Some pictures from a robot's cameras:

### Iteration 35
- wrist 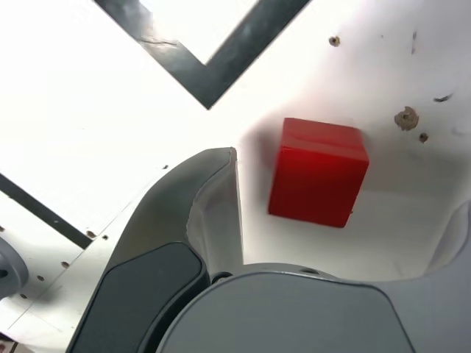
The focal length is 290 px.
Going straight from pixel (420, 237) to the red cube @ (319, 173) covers 10.4 centimetres.
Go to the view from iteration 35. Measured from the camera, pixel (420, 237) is 18.3 centimetres away.

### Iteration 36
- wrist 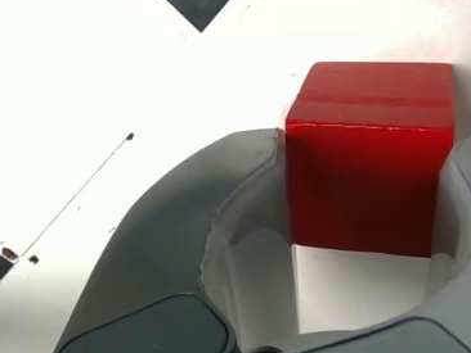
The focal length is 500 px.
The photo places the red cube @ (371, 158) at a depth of 11.3 centimetres.
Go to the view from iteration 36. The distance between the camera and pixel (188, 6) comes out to 15.5 centimetres.
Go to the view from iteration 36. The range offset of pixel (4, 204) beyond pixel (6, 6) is 6.0 centimetres.
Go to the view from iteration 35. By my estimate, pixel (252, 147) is 17.6 centimetres from the camera.
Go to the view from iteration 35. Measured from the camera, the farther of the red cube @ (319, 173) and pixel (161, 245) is the red cube @ (319, 173).
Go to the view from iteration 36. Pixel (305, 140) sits 11.7 centimetres from the camera.
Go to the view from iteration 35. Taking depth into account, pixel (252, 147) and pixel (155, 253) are 11.5 centimetres apart.
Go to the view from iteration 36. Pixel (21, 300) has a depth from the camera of 27.9 centimetres.
